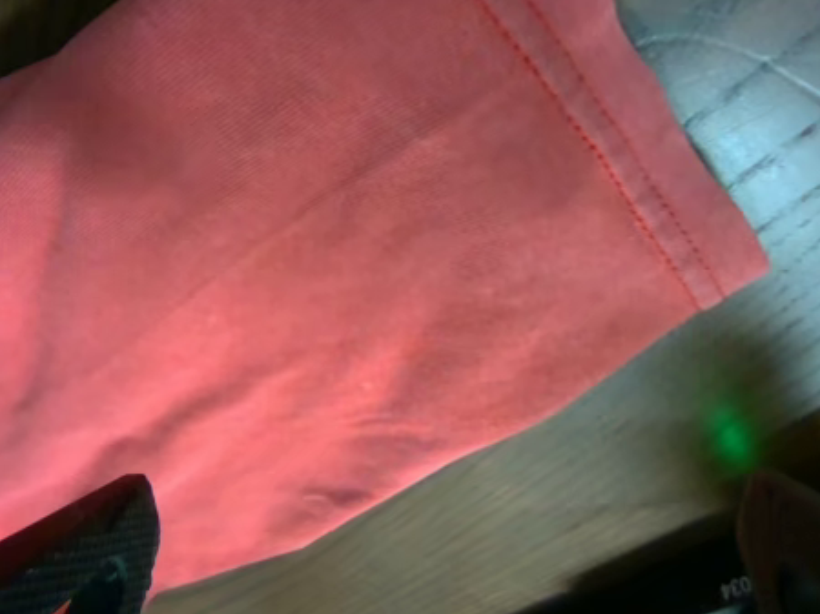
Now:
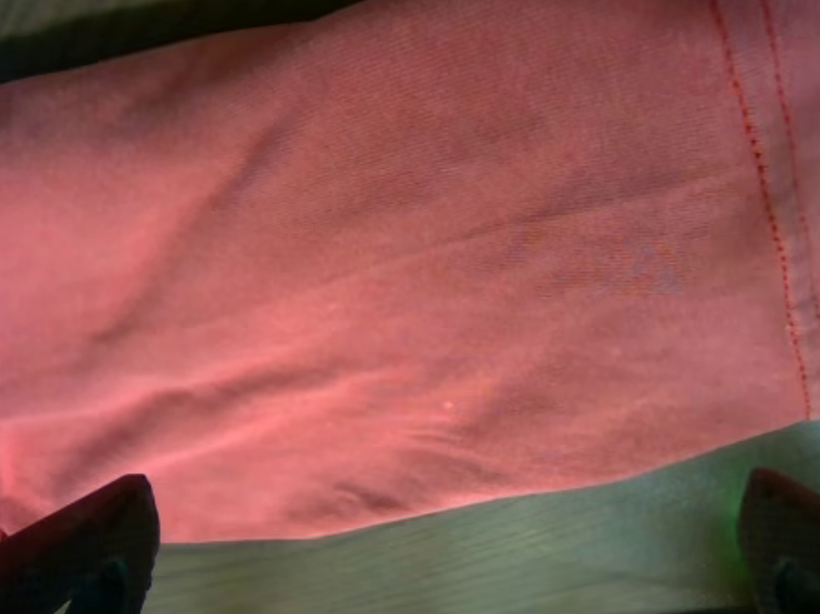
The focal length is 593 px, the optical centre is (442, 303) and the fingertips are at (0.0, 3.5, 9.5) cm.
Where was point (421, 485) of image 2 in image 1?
[376, 470]
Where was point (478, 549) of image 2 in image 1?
[462, 517]
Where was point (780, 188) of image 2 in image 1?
[564, 86]
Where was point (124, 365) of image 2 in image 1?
[50, 427]
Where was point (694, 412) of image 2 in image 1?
[589, 331]
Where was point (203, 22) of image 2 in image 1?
out of view
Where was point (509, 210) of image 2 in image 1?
[323, 178]
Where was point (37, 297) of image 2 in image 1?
out of view
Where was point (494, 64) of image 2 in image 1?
[241, 39]
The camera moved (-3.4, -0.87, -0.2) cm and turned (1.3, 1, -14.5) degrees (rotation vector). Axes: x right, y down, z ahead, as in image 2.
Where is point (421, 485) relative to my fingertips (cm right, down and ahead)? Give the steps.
Same point in image 1: (376, 470)
Lens distortion: small
With the camera's turn undone = (376, 470) rotated by (-1.3, -1, 14.5) degrees = (323, 462)
Shift in x = 323 - 421 = -98 px
Pixels from centre = 323 - 442 = -119 px
Depth = (focal length * move right - pixels from centre * move ahead) / shift = (593 * (-3.4) - (-119) * (-0.2)) / (-98) = (-2016.2 - 23.8) / (-98) = -2040 / (-98) = 20.8 cm
Right of the camera = (x - centre x) * depth / focal length = (421 - 442) * 20.8 / 593 = -0.7 cm
Down from the camera = (y - centre y) * depth / focal length = (485 - 303) * 20.8 / 593 = 6.4 cm
From the fingertips = (right, down, depth) - fingertips = (-0.7, 6.4, 20.8) - (0.0, 3.5, 9.5) = (-0.7, 2.9, 11.3) cm
If I closed now, would that point be between the fingertips? no
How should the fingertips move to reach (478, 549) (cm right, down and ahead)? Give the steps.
Same point in image 1: (462, 517)
Lens distortion: small
With the camera's turn undone = (462, 517) rotated by (-1.3, -1, 14.5) degrees = (395, 529)
Shift in x = 395 - 478 = -83 px
Pixels from centre = 395 - 442 = -47 px
Depth = (focal length * move right - pixels from centre * move ahead) / shift = (593 * (-3.4) - (-47) * (-0.2)) / (-83) = (-2016.2 - 9.4) / (-83) = -2025.6 / (-83) = 24.4 cm
Right of the camera = (x - centre x) * depth / focal length = (478 - 442) * 24.4 / 593 = 1.5 cm
Down from the camera = (y - centre y) * depth / focal length = (549 - 303) * 24.4 / 593 = 10.1 cm
From the fingertips = (right, down, depth) - fingertips = (1.5, 10.1, 24.4) - (0.0, 3.5, 9.5) = (1.5, 6.6, 14.9) cm
If I closed now, would that point be between the fingertips? no
